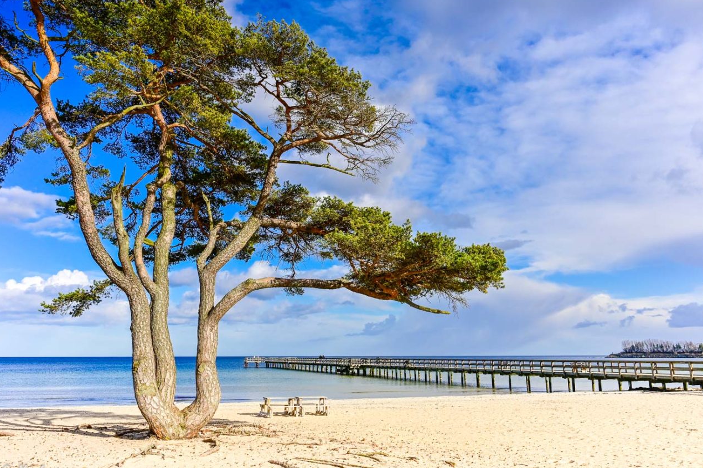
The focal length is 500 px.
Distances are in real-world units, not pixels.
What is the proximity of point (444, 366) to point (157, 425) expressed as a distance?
32.8 m

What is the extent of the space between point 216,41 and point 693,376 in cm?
2376

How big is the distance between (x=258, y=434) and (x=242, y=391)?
25.4 metres

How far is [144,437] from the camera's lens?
9.30 meters

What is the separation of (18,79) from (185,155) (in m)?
3.45

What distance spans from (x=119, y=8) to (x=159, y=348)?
6.35 meters

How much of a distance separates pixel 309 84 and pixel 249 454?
6759mm

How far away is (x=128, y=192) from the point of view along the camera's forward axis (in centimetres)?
1092

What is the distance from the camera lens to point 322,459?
24.3ft

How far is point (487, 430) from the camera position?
1146cm

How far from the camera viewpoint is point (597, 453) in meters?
8.53

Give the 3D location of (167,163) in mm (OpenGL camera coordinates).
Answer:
(-3942, 1508, -10576)

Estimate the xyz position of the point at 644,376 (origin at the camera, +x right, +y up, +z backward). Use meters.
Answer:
(14.08, -6.84, -24.14)

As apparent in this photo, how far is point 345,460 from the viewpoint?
293 inches

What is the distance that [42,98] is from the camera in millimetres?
8967

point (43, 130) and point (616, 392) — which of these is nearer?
point (43, 130)

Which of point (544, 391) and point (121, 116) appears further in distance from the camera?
point (544, 391)

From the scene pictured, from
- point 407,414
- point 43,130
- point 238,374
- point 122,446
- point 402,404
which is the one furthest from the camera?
point 238,374

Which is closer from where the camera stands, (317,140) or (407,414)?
(317,140)

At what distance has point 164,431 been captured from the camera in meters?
8.72

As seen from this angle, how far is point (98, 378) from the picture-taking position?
5937cm

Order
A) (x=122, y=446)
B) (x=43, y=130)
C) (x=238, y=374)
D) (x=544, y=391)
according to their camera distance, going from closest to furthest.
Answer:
(x=122, y=446), (x=43, y=130), (x=544, y=391), (x=238, y=374)

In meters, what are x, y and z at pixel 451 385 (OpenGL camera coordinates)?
(7.26, -11.02, -36.44)
